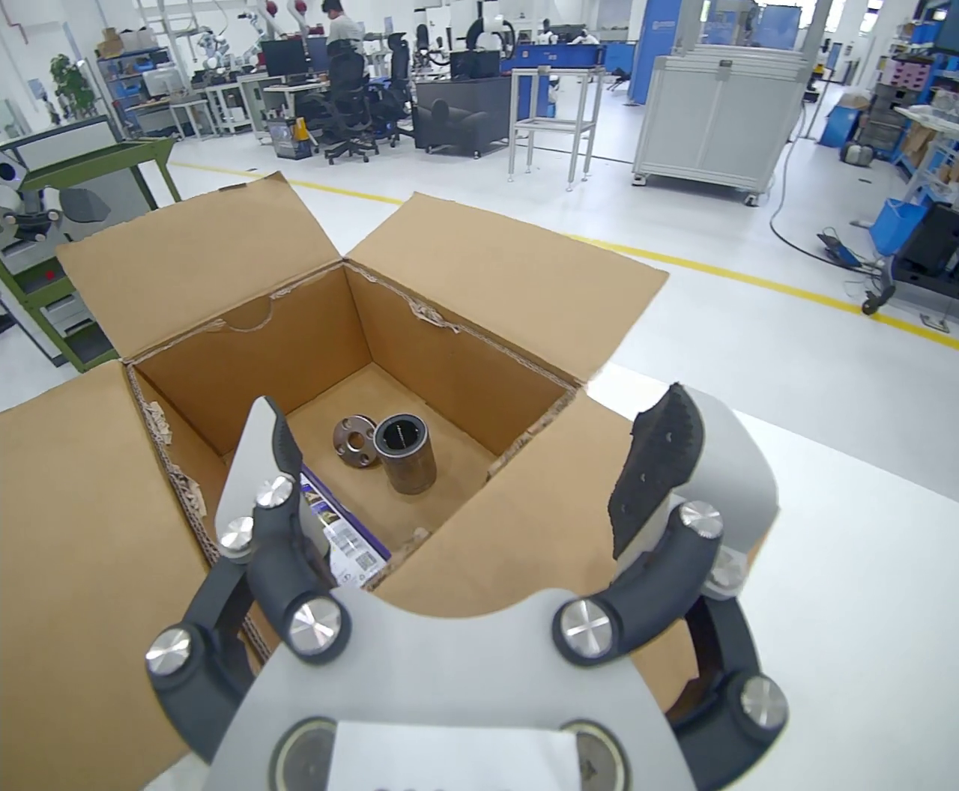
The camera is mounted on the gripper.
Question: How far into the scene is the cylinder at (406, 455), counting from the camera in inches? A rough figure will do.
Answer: 13 inches

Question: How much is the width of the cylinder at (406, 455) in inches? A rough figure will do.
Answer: 2 inches

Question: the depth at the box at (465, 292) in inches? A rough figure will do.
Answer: 13 inches

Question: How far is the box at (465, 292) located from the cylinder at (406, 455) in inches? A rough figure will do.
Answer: 6 inches

